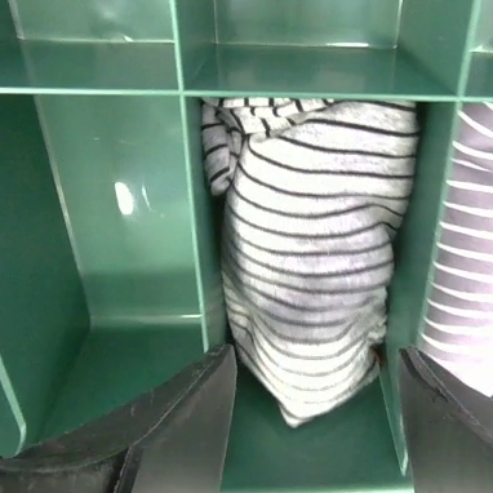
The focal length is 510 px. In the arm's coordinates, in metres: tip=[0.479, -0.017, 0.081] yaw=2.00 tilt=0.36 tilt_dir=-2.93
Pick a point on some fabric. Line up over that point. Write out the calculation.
Fabric: at (314, 173)
Going straight down, the gripper lands at: (311, 340)
Gap right in the picture ≈ 0.001 m
Gap up in the picture ≈ 0.051 m
Picture right, in the arm's axes = (cos(yaw), sin(yaw)) = (cos(2.00), sin(2.00)) = (-0.416, 0.909)
Picture up, in the arm's axes = (-sin(yaw), cos(yaw)) = (-0.909, -0.416)
Move = gap right · picture right + gap up · picture up = 0.001 · (-0.416, 0.909) + 0.051 · (-0.909, -0.416) = (-0.047, -0.020) m
Goal = tip + move = (0.479, -0.017) + (-0.047, -0.020) = (0.432, -0.037) m
Length of the move = √((-0.047)² + (-0.020)²) = 0.051 m
Lined up to begin with (within 0.02 m)? 0.051 ≥ 0.02, so no
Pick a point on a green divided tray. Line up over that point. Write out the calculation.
Green divided tray: at (58, 283)
Going straight down, the gripper lands at: (311, 340)
Gap right in the picture ≈ -0.088 m
Gap up in the picture ≈ 0.003 m
Picture right, in the arm's axes = (cos(yaw), sin(yaw)) = (cos(2.00), sin(2.00)) = (-0.416, 0.909)
Picture up, in the arm's axes = (-sin(yaw), cos(yaw)) = (-0.909, -0.416)
Move = gap right · picture right + gap up · picture up = -0.088 · (-0.416, 0.909) + 0.003 · (-0.909, -0.416) = (0.034, -0.081) m
Goal = tip + move = (0.479, -0.017) + (0.034, -0.081) = (0.513, -0.098) m
Length of the move = √(0.034² + (-0.081)²) = 0.088 m
Lined up to begin with (within 0.02 m)? 0.088 ≥ 0.02, so no
